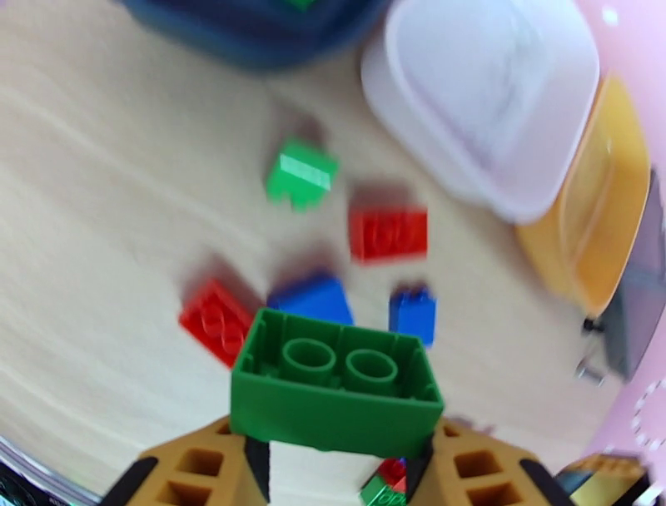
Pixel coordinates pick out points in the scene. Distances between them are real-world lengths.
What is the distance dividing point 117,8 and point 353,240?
0.231 m

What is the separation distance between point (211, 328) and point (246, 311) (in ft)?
0.103

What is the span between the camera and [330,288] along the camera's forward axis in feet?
0.648

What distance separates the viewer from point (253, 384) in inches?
2.76

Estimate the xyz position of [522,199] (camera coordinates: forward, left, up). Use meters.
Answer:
(0.208, -0.125, 0.041)

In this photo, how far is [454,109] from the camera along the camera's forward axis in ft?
0.774

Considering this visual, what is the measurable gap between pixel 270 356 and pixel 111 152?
16.5cm

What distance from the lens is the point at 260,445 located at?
0.265 feet

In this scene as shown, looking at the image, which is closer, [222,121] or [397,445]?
[397,445]

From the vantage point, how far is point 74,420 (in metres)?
0.183

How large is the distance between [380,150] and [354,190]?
3.4 centimetres

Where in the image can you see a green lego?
(338, 379)

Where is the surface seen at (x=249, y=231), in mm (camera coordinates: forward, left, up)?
(207, 52, 17)

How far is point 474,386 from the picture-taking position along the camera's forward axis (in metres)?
0.302

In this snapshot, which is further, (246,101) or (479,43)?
(479,43)

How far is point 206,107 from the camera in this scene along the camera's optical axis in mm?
183

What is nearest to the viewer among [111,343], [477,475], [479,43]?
[477,475]

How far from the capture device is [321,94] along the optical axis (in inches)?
8.05
